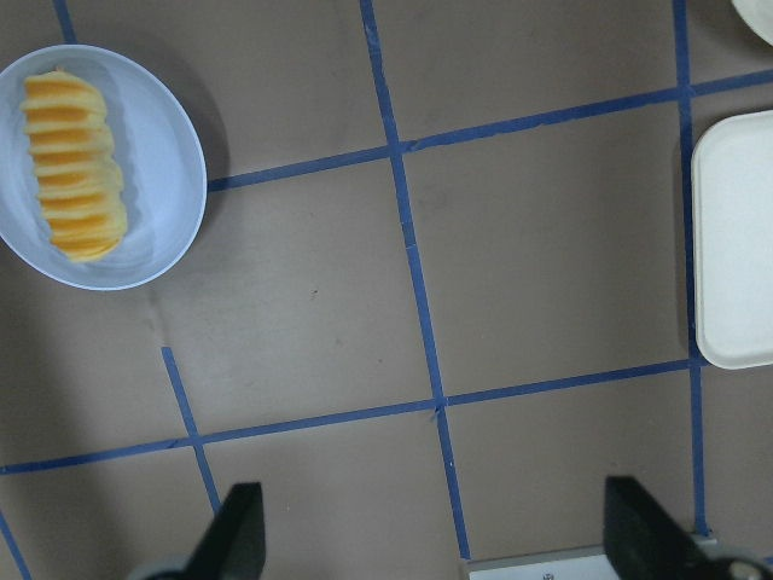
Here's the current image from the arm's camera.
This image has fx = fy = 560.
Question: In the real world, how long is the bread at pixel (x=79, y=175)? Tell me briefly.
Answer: Best guess, 151 millimeters.

